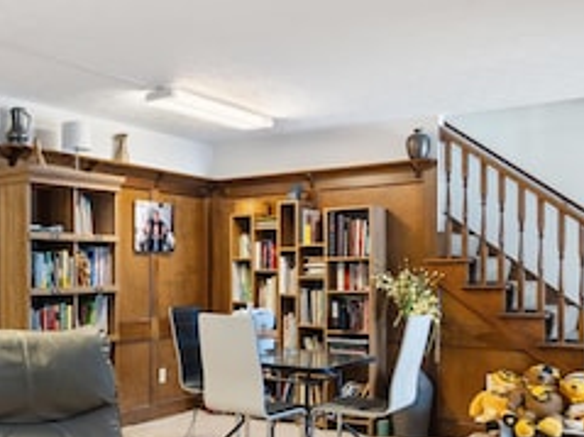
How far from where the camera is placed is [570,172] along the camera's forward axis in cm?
662

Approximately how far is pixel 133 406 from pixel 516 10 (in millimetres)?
3871

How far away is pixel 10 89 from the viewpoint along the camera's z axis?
15.6 feet

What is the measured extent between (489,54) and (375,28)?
2.92 feet

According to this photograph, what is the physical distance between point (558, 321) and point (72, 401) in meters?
4.26

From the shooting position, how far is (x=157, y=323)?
20.5 feet

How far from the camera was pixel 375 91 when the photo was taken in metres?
5.32

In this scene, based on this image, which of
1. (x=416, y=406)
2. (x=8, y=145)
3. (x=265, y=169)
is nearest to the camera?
(x=8, y=145)

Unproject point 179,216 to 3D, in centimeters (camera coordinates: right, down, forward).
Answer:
(-100, -2, 666)

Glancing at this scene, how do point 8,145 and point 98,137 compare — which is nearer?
point 8,145

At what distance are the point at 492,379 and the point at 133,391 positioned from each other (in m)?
2.61

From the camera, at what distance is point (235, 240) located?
6.73 meters

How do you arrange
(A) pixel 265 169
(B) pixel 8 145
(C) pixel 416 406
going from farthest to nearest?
(A) pixel 265 169
(C) pixel 416 406
(B) pixel 8 145

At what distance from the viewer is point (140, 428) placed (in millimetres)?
5726

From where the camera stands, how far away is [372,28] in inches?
158

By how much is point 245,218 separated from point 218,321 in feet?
7.76

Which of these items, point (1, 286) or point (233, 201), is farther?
point (233, 201)

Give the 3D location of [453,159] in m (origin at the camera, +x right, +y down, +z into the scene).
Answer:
(1.18, -0.43, 6.43)

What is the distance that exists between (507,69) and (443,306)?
184 centimetres

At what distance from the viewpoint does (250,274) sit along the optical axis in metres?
6.63

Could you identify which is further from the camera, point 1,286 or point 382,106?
point 382,106

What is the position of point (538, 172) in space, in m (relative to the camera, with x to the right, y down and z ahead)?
(1.87, -0.34, 6.74)

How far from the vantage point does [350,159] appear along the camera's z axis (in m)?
6.49
